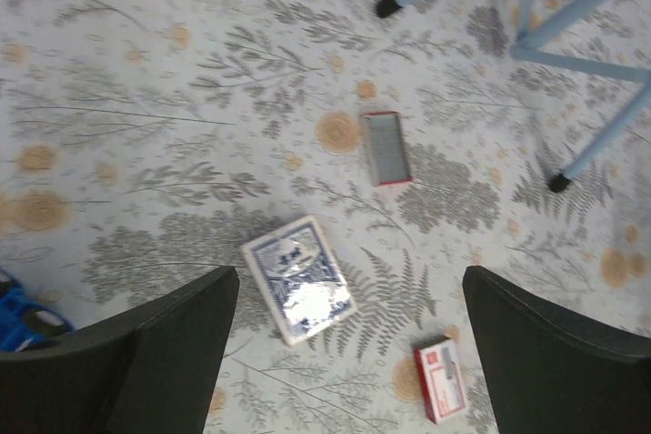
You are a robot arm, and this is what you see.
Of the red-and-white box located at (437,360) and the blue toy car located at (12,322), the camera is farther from the red-and-white box.
